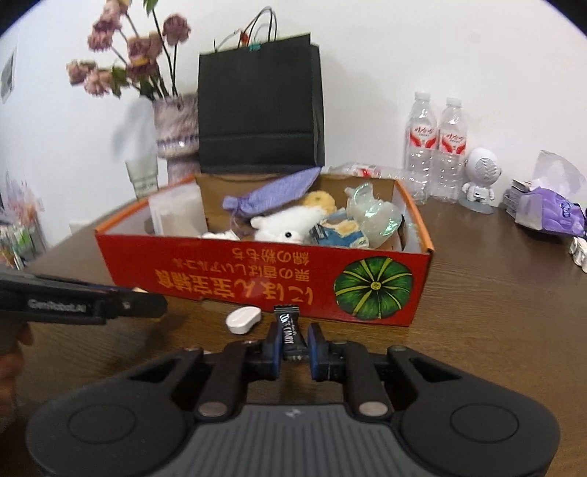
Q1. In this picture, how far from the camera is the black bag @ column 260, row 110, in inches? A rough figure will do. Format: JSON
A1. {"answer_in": 18}

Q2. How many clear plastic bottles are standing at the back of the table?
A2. Two bottles

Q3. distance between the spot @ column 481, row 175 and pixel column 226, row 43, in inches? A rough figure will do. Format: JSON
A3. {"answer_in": 25}

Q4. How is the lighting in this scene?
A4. Bright and fairly even

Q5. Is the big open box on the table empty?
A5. No, the box has a variety of items inside it.

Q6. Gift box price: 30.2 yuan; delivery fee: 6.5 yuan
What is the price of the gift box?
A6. The gift box costs 30.2 yuan.

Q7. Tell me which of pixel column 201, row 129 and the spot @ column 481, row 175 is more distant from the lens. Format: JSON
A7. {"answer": "pixel column 201, row 129"}

